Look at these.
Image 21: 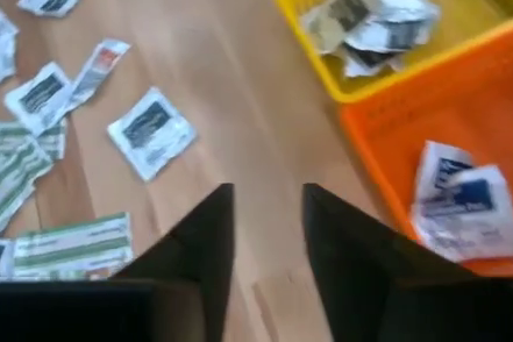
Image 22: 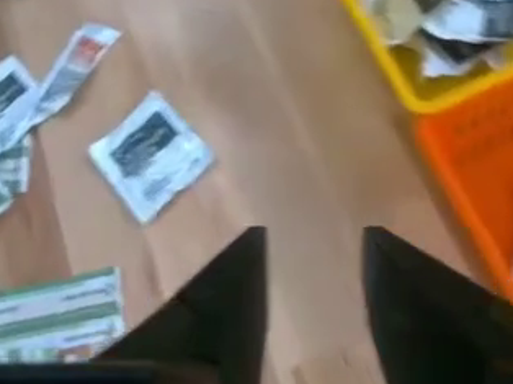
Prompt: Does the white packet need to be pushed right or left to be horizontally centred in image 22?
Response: right

